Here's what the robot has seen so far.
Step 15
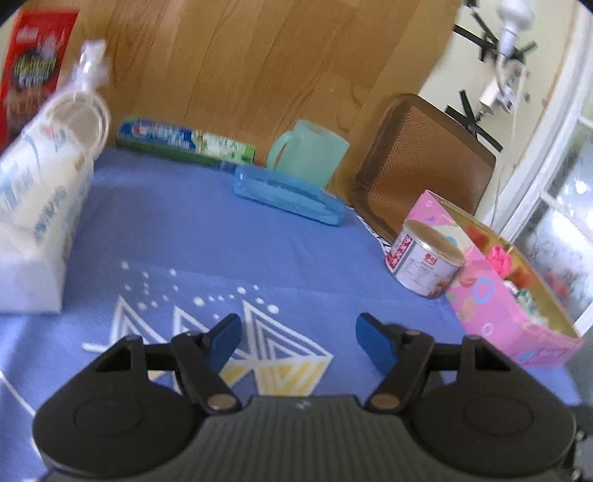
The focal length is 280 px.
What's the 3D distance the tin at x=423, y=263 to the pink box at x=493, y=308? 9.4 centimetres
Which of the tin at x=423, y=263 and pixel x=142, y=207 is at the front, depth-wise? pixel x=142, y=207
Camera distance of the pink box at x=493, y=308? 23.5 centimetres
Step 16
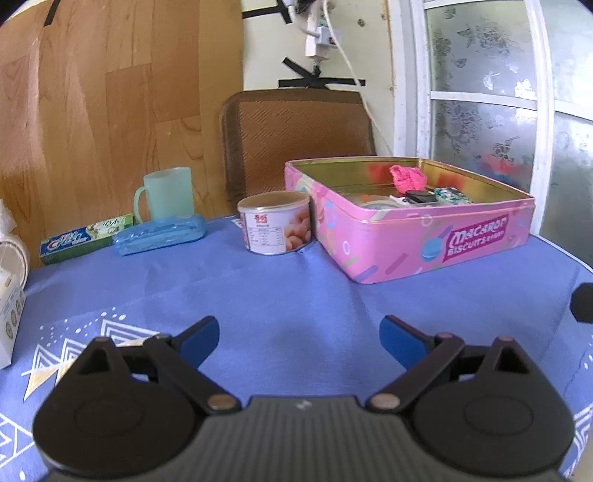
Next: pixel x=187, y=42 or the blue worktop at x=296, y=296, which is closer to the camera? the blue worktop at x=296, y=296
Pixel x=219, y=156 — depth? 49.6 centimetres
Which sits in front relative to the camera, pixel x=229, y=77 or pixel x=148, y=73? pixel x=148, y=73
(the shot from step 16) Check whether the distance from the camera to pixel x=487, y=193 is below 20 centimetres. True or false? false
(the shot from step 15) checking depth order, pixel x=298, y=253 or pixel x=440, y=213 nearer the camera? pixel x=298, y=253
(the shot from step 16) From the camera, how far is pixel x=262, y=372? 16.3 centimetres
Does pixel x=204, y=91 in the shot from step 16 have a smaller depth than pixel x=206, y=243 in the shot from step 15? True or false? false
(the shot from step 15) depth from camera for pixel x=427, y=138 44.4 centimetres
